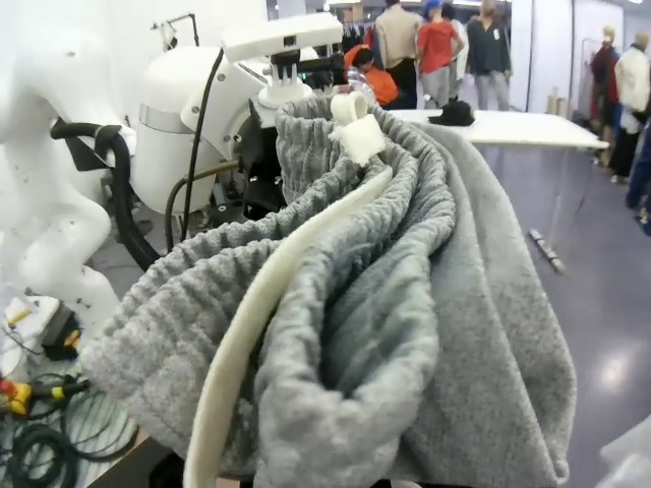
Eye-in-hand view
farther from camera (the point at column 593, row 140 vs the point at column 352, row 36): The point at column 352, row 36
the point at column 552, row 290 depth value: 1.85 metres
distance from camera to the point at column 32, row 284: 0.54 metres
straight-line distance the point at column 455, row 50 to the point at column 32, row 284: 4.08 metres
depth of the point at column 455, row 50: 3.34 metres
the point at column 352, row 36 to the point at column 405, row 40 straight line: 0.57 metres
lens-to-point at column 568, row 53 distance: 3.69 metres
